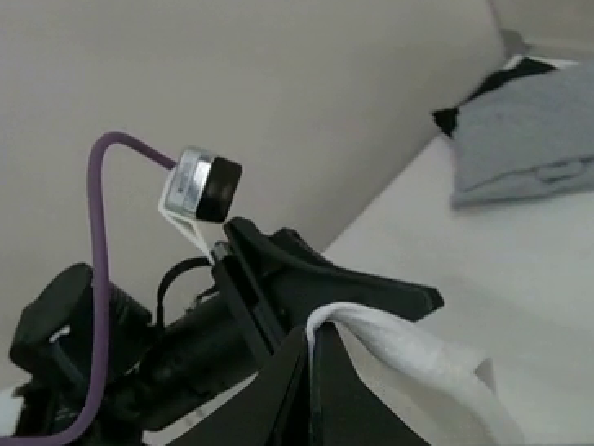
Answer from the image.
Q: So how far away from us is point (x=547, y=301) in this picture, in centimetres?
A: around 61.7 centimetres
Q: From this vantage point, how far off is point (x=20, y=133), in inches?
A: around 27.0 inches
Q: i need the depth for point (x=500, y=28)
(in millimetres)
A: around 997 millimetres
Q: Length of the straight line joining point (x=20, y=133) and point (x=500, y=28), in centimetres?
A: around 71.0 centimetres
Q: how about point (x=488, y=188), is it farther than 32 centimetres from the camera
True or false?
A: true
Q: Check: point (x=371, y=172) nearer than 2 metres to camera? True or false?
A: true
